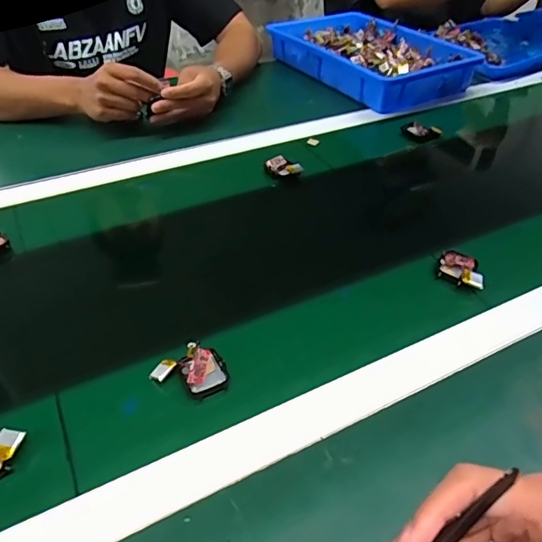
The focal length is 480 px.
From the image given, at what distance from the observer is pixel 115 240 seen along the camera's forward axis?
3.660 ft

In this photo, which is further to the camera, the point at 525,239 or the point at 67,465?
the point at 525,239

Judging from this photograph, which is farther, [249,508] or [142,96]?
[142,96]

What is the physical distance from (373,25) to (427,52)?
0.168 m

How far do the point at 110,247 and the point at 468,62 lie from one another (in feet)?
2.734

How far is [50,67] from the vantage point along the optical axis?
904 millimetres

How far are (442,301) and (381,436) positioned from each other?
0.195 meters

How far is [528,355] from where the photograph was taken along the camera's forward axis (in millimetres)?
426

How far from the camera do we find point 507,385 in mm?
399

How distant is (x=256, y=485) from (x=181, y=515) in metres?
0.054

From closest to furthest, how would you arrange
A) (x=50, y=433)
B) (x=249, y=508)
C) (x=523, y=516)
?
(x=523, y=516) < (x=249, y=508) < (x=50, y=433)

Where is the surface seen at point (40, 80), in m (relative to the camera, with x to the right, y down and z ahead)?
(-0.345, -0.285, 0.718)

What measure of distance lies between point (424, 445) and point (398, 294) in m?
0.178

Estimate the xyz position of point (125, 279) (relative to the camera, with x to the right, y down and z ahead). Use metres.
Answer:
(-0.348, 0.020, 1.140)

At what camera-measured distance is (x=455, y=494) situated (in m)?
0.229

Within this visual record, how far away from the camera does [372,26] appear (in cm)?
102.0

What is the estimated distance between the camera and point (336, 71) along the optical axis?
33.35 inches

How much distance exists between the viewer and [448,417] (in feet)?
1.239

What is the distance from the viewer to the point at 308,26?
100.5 cm

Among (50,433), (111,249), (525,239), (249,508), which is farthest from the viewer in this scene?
(111,249)

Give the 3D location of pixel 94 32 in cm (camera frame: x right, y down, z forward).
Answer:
(-32.9, -44.5, 89.5)

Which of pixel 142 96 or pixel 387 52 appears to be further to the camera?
pixel 387 52

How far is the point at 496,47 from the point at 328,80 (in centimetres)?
48.9
